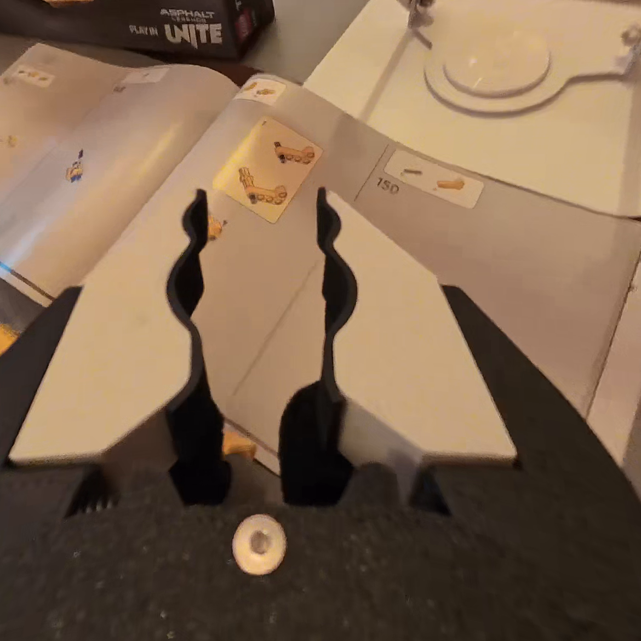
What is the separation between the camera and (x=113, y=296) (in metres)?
0.09

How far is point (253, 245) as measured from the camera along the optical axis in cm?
23.3

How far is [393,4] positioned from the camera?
31.3 cm

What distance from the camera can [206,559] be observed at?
2.09 inches

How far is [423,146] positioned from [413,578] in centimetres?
25.5

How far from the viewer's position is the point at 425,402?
76 millimetres

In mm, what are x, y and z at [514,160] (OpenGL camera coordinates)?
(109, 95, -253)

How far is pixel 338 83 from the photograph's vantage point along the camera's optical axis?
11.44 inches

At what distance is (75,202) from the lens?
246 millimetres

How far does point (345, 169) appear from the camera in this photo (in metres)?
0.25

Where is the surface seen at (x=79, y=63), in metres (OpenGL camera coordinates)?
(-0.215, 0.231, -0.335)

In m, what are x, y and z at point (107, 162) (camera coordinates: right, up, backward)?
(-0.137, 0.104, -0.256)

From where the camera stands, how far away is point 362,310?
9.0 cm
